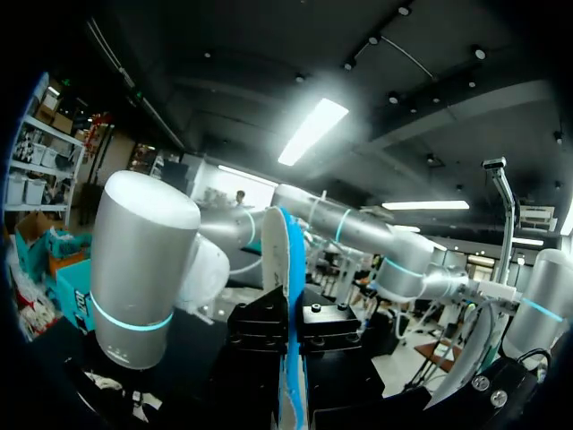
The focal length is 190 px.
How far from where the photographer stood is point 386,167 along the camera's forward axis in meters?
3.085

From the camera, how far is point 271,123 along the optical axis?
2.934 m

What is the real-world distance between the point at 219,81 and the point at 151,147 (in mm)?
2633

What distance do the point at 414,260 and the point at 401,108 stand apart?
83.90 inches

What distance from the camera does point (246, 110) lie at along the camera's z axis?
2759 millimetres

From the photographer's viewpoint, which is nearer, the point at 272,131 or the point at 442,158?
the point at 442,158

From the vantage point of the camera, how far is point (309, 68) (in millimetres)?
1635

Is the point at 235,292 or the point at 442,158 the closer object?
the point at 235,292

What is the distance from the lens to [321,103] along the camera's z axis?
5.062ft

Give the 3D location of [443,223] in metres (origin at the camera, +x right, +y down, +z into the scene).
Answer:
(4.276, 0.104, 4.058)

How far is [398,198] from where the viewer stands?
4102mm

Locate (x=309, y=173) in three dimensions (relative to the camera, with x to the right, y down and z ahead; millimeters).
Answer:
(404, -1045, 4173)

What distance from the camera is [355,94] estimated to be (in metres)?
1.810

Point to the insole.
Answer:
(287,269)

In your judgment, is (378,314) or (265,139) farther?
(265,139)

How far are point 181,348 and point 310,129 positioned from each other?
224.8 centimetres

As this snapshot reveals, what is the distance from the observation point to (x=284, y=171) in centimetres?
461.5

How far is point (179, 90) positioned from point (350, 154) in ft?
10.666
